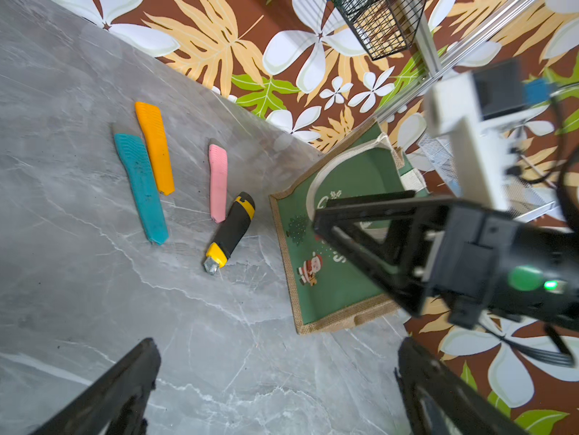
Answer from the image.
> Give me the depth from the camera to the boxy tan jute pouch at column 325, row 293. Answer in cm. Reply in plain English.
The photo places the boxy tan jute pouch at column 325, row 293 at a depth of 38.0 cm.
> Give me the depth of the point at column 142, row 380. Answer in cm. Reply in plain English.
The photo places the point at column 142, row 380 at a depth of 8.2 cm.
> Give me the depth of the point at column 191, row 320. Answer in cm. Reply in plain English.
The photo places the point at column 191, row 320 at a depth of 27.1 cm.
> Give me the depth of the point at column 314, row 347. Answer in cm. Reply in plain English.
The photo places the point at column 314, row 347 at a depth of 39.5 cm.
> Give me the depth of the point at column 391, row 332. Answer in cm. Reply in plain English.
The photo places the point at column 391, row 332 at a depth of 61.4 cm.
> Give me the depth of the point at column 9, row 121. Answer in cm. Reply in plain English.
The photo places the point at column 9, row 121 at a depth of 22.5 cm.
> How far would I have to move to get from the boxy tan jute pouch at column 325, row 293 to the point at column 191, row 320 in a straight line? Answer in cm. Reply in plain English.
The actual distance between the boxy tan jute pouch at column 325, row 293 and the point at column 191, row 320 is close to 19.9 cm.
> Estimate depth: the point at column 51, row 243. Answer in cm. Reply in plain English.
Relative to the camera, the point at column 51, row 243 sits at a depth of 20.9 cm.
